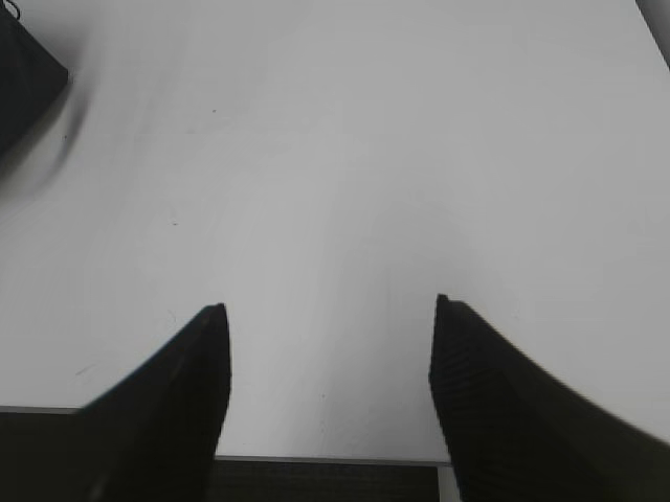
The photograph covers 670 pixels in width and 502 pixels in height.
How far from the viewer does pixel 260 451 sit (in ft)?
1.003

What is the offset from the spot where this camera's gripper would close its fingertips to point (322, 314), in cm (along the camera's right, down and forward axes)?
(-0.9, 3.1, 23.1)

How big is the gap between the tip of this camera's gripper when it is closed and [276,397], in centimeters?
21.9

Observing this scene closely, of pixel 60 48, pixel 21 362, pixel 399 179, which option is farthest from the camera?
pixel 60 48

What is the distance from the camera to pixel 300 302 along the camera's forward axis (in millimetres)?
358

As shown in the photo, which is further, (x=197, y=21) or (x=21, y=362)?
(x=197, y=21)

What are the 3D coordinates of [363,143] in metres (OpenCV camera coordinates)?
(0.023, -0.076, 0.441)

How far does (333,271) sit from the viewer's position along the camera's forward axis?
0.371 metres

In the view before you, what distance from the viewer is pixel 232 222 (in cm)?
39.9

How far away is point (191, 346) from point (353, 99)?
16.00 inches

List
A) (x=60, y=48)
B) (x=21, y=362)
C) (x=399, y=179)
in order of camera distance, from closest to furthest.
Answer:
1. (x=21, y=362)
2. (x=399, y=179)
3. (x=60, y=48)

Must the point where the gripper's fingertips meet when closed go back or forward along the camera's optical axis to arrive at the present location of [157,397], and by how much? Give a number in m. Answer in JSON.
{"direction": "back", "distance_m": 0.042}

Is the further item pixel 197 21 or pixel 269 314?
pixel 197 21

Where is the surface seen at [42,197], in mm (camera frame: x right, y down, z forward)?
(-238, -28, 419)

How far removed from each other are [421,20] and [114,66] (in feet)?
1.021

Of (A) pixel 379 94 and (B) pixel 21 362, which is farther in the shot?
(A) pixel 379 94

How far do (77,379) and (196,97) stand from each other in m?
0.267

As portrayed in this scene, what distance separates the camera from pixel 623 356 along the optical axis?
330mm

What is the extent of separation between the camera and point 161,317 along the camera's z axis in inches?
13.98

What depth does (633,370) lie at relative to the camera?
325 mm

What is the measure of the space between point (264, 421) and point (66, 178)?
267mm

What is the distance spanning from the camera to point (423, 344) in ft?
1.110

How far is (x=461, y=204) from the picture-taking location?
15.79 inches

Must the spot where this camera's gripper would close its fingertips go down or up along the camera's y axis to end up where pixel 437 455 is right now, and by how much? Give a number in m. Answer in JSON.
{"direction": "down", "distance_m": 0.105}

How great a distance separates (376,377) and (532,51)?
35.6cm

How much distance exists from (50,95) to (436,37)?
1.210 ft

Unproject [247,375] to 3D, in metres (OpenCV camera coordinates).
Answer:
(-0.058, 0.093, 0.331)
